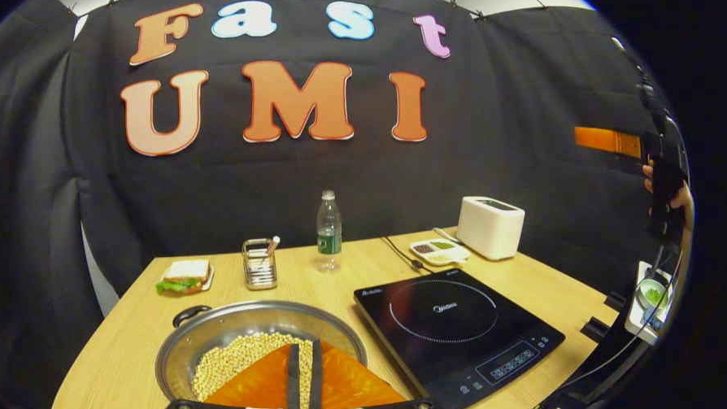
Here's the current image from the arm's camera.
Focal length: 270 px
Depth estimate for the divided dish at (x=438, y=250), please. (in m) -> 0.756 m
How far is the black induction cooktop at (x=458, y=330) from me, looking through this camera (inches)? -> 14.1 in
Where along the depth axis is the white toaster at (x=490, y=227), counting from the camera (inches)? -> 27.5 in
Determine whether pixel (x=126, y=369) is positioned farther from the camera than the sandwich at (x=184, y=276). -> No
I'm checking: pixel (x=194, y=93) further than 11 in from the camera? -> Yes
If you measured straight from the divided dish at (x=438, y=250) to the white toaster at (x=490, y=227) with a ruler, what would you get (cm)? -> 17.9 cm
